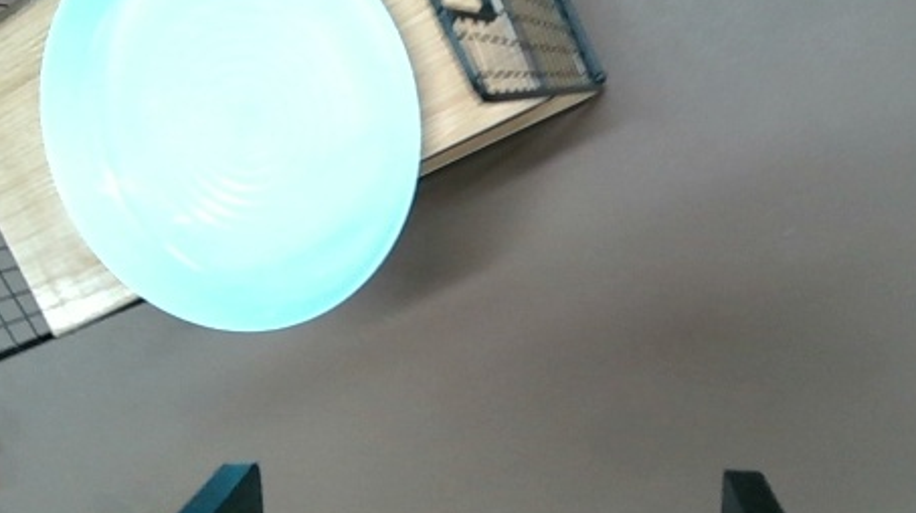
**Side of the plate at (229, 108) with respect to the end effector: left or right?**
left

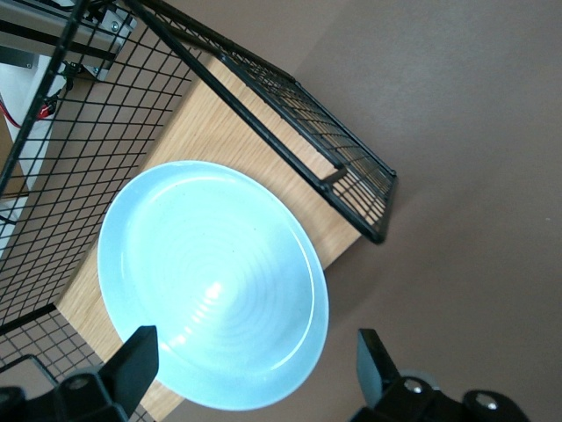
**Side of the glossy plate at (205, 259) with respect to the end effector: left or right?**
left

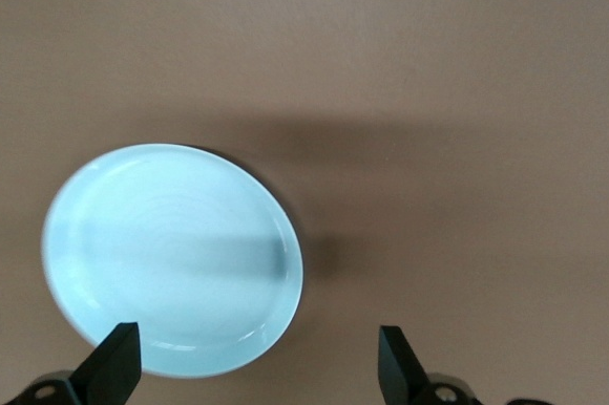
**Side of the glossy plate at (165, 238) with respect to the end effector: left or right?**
left

